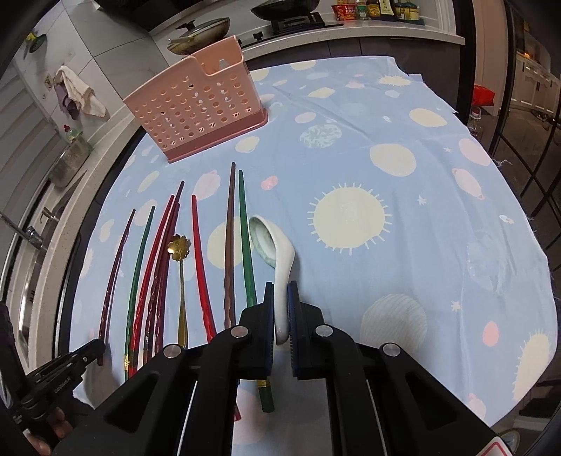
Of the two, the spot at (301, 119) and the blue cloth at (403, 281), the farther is the spot at (301, 119).
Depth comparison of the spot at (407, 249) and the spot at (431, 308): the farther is the spot at (407, 249).
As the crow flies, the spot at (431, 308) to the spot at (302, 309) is 98 mm.
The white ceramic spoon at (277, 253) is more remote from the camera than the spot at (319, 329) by 64 mm.
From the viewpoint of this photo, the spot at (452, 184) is 159 mm away.
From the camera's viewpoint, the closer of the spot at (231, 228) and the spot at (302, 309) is the spot at (302, 309).
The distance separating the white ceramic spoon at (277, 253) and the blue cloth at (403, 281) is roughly 93 mm.
